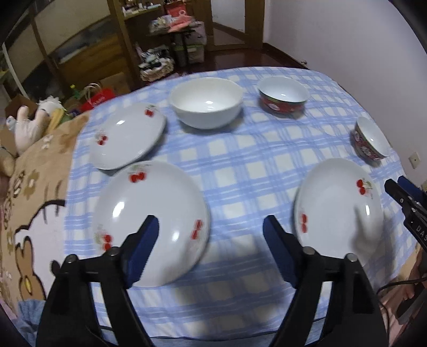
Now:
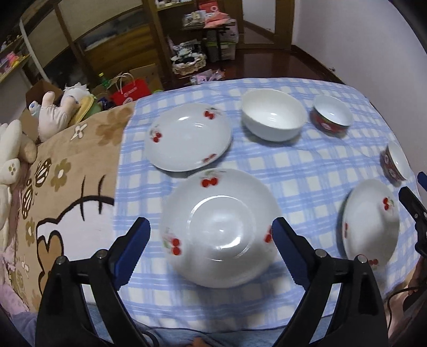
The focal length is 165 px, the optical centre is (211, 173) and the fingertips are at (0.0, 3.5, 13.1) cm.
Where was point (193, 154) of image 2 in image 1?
[128, 152]
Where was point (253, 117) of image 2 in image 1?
[184, 107]
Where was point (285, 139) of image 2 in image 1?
[220, 125]
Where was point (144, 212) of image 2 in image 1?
[87, 211]
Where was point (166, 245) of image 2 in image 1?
[98, 242]
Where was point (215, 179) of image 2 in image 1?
[142, 173]
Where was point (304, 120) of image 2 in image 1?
[242, 102]
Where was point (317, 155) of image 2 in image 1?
[260, 138]
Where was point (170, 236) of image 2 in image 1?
[102, 233]
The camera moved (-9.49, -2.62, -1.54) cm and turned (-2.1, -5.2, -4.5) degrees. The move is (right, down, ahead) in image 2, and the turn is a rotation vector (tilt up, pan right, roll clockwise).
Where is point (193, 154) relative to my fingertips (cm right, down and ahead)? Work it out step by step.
Same point in image 1: (128, 152)
Lens distortion: too large to triangulate
Depth ~ 32.6 cm
Right of the camera ~ -3.6 cm
Down from the camera ~ -3.9 cm
Offset = (right, down, depth) - fingertips = (-3.6, -3.9, 32.6) - (0.0, 3.5, 13.1) = (-3.6, -7.4, 19.5) cm
Is that point where the fingertips would close? no
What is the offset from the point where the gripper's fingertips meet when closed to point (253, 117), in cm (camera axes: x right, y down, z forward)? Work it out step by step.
Same point in image 1: (184, 107)
Lens distortion: too large to triangulate
Depth ~ 32.6 cm
Right of the camera ~ 9.1 cm
Down from the camera ~ -12.0 cm
Offset = (right, down, depth) - fingertips = (9.1, -12.0, 32.6) - (0.0, 3.5, 13.1) = (9.1, -15.5, 19.5) cm
Is that point where the fingertips would close? no
